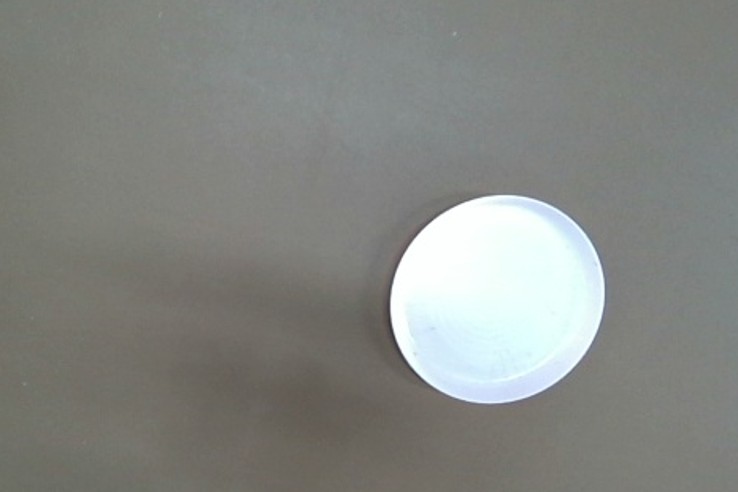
Looking through the camera, the white plate is about 21.4in away.
The white plate is roughly 7.3in across.
